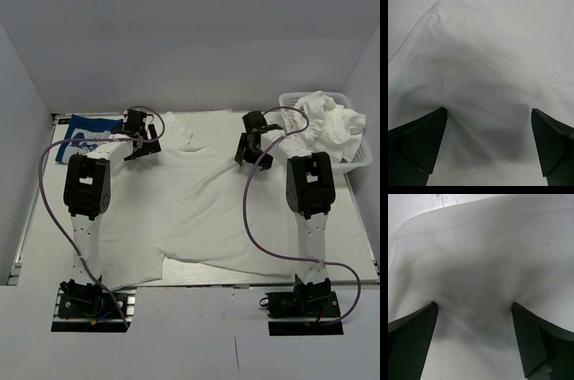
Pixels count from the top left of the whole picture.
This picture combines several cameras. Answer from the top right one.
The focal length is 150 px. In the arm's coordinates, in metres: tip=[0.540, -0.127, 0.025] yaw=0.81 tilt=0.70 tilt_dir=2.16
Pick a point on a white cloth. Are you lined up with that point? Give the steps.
White cloth: pixel (500, 58)
Where the gripper would land if lowered straight down: (487, 109)
Offset right in the picture ≈ 0.014 m
Offset up in the picture ≈ 0.051 m
Picture right, in the arm's axes = (cos(yaw), sin(yaw)) = (cos(0.81), sin(0.81)) = (0.689, 0.724)
Picture up, in the arm's axes = (-sin(yaw), cos(yaw)) = (-0.724, 0.689)
Move = offset right × picture right + offset up × picture up = 0.014 × (0.689, 0.724) + 0.051 × (-0.724, 0.689) = (-0.027, 0.045) m
New position = tip + move = (0.540, -0.127) + (-0.027, 0.045) = (0.513, -0.082) m
Length of the move = √((-0.027)² + 0.045²) = 0.052 m
Lined up (within 0.02 m)? 0.052 ≥ 0.02, so no
